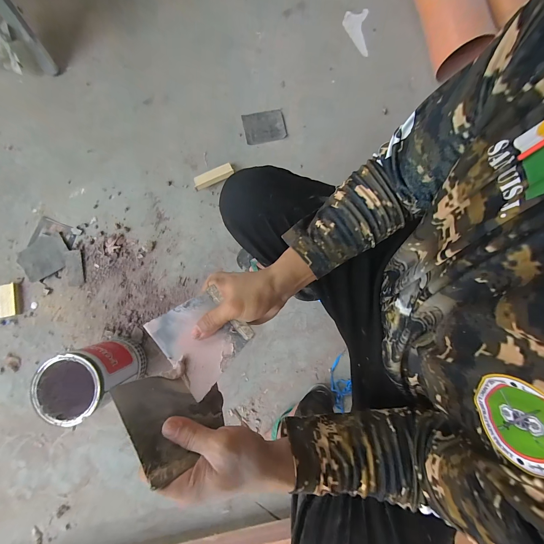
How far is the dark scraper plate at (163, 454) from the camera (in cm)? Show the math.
Endpoints: (123, 383), (167, 486)
Real size: about 12.0 cm
Apparent size = sqrt((167 - 123)^2 + (486 - 383)^2) = 112 px
Focal length: about 250 px
Depth = focal length * real size / apparent size = 250 * 12.0 / 112 = 26.8 cm
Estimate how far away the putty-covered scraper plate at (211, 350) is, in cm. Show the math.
Endpoints: (145, 323), (202, 399)
Real size: about 11.6 cm
Apparent size = sqrt((202 - 145)^2 + (399 - 323)^2) = 95 px
Depth = focal length * real size / apparent size = 250 * 11.6 / 95 = 30.5 cm
